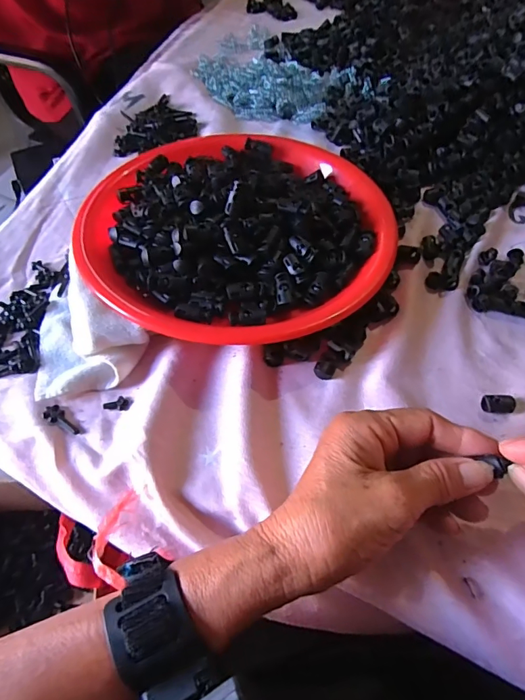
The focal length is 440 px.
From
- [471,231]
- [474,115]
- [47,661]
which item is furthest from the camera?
[474,115]

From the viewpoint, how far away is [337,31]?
55.3cm

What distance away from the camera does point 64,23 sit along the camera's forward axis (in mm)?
615

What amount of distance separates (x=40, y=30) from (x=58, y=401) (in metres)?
0.62

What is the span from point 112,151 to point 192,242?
0.646ft

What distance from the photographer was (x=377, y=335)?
34.3 centimetres

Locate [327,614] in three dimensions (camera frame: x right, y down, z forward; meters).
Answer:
(0.040, 0.163, 0.269)

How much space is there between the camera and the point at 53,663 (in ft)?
0.62

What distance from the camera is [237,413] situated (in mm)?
300

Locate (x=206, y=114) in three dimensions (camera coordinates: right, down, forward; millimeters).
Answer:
(-63, -261, 486)

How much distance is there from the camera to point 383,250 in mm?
348

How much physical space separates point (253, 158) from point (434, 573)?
0.38 metres

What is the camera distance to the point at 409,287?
0.36 metres

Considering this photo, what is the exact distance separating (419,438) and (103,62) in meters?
0.68

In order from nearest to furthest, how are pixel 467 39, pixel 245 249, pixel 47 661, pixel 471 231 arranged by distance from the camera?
pixel 47 661 → pixel 245 249 → pixel 471 231 → pixel 467 39

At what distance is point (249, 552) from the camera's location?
0.20 metres

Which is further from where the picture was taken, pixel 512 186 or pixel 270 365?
pixel 512 186

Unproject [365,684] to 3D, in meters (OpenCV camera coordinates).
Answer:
(0.063, 0.205, 0.269)

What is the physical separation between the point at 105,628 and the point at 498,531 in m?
0.22

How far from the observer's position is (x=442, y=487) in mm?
226

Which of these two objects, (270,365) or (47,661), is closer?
(47,661)

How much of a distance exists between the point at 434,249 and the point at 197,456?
0.873 feet

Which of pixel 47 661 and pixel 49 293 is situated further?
pixel 49 293
